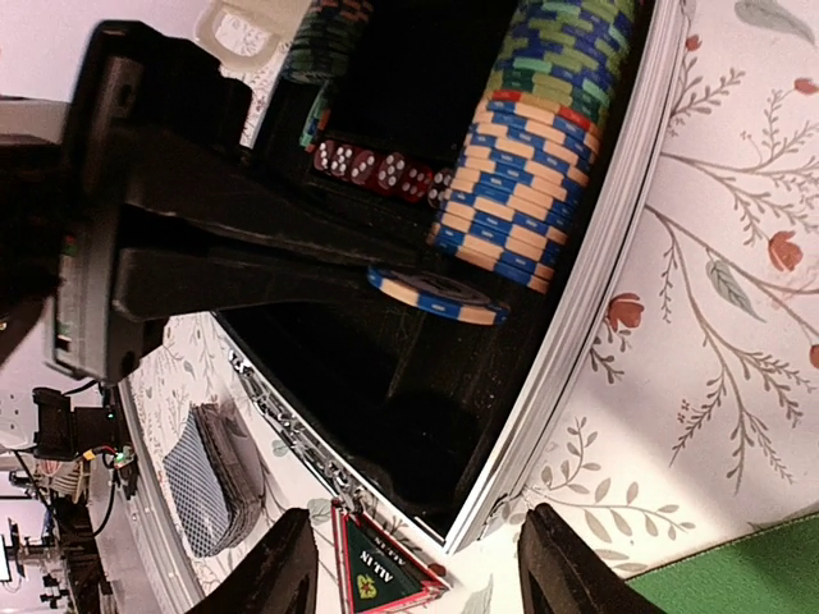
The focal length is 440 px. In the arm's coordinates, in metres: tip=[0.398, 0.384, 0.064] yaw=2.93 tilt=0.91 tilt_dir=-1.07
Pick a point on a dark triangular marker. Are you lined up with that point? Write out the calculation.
Dark triangular marker: at (381, 581)
Spot straight below the gripper: (473, 504)
Gap right in the image ~ -0.065 m
Gap up in the image ~ -0.052 m
Image right, in the arm's axes = (cos(yaw), sin(yaw)) = (cos(2.93), sin(2.93)) = (-0.978, 0.210)
Image up, in the arm's axes = (-sin(yaw), cos(yaw)) = (-0.210, -0.978)
Move = gap right * image right + gap up * image up = -0.065 * (-0.978, 0.210) + (-0.052) * (-0.210, -0.978) = (0.074, 0.037) m
Goal = tip + move = (0.398, 0.384) + (0.074, 0.037) = (0.472, 0.421) m
Distance to move = sqrt(0.074**2 + 0.037**2) = 0.083 m
Lined up (within 0.02 m)? 0.083 >= 0.02, so no
